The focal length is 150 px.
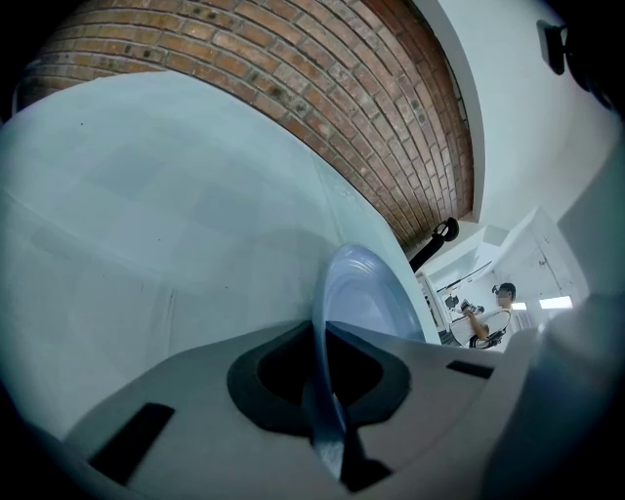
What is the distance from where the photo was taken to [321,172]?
15.90 inches

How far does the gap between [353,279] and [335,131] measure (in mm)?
556

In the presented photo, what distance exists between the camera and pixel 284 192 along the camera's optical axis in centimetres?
20.4

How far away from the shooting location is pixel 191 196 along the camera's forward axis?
0.101 meters

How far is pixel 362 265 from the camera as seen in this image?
18.8cm

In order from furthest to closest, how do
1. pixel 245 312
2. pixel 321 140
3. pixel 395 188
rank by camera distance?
pixel 395 188 → pixel 321 140 → pixel 245 312

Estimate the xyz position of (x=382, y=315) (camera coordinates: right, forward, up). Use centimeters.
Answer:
(9.7, 18.5, -9.6)

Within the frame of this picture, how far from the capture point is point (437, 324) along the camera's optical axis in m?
0.981

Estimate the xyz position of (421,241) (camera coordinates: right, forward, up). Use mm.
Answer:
(1011, 1199, 60)

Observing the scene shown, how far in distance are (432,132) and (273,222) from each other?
823 mm

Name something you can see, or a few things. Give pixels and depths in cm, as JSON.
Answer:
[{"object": "plate", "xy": [360, 294], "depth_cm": 17.3}]

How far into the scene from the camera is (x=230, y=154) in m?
0.163

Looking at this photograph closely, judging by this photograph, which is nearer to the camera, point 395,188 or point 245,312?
point 245,312

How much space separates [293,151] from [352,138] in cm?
31.1

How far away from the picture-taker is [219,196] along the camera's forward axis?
122 mm

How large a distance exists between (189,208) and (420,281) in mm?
1671

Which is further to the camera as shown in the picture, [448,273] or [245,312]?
[448,273]

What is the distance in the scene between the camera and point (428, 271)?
1301 millimetres
